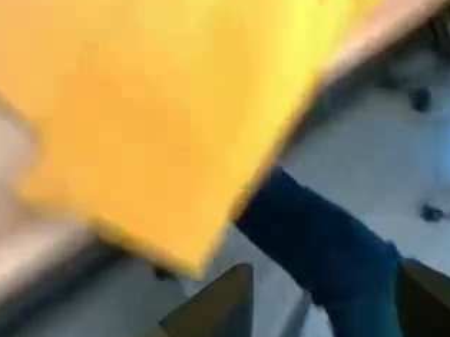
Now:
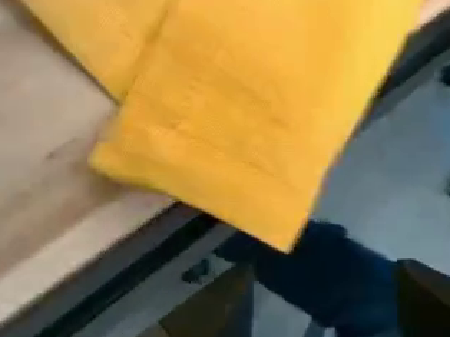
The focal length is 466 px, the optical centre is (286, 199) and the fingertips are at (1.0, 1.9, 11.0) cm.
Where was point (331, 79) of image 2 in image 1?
[247, 116]
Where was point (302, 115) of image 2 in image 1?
[216, 150]
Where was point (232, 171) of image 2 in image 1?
[152, 198]
